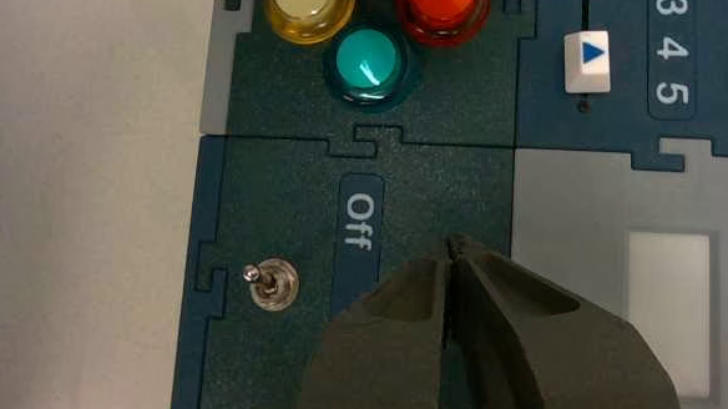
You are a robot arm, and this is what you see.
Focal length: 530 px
Width across the matching silver toggle, please.
1.5 centimeters
Could you estimate how far the matching silver toggle is from the camera?
1. 25.3 centimeters 2. 16.8 centimeters
2
